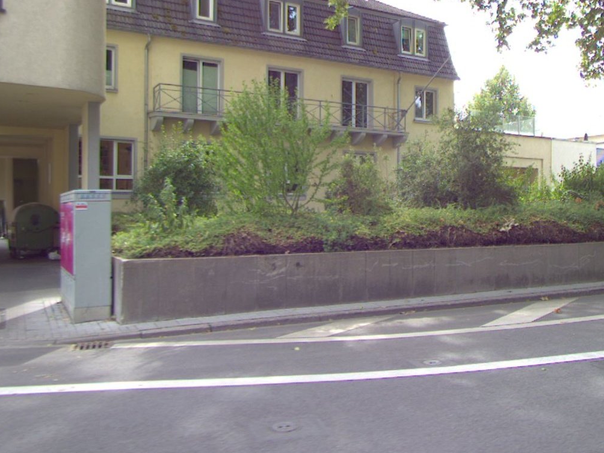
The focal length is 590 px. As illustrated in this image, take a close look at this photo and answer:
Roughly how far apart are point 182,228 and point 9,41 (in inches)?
197

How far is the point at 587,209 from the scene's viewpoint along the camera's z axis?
13380 millimetres

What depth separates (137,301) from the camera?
27.9 feet

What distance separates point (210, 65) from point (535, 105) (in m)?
33.3

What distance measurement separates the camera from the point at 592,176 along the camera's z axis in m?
16.3

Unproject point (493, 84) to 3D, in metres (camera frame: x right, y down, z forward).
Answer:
(15.70, -11.20, 47.17)

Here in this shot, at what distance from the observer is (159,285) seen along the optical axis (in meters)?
8.60

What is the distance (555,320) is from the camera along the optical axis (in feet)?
27.0

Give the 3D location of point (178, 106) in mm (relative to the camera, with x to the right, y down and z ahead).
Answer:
(-4700, -4448, 22913)

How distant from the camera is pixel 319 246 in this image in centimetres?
1013

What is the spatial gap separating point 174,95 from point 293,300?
15.3 m

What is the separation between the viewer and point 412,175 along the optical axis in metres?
14.1

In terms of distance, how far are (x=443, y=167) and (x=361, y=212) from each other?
4.04m

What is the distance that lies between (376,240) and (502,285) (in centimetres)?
287

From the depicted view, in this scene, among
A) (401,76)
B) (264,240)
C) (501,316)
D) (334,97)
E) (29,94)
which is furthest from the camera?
(401,76)

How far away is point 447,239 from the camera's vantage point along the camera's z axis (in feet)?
37.1

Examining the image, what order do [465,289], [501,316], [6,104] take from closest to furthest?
[501,316] → [465,289] → [6,104]

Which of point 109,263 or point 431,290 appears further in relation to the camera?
point 431,290

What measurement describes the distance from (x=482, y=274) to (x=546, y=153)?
80.1 feet

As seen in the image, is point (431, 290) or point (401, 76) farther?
point (401, 76)

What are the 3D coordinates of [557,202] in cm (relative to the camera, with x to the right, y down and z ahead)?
(616, -55, 1381)

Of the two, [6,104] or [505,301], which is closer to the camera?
[505,301]

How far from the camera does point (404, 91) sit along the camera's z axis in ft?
91.0
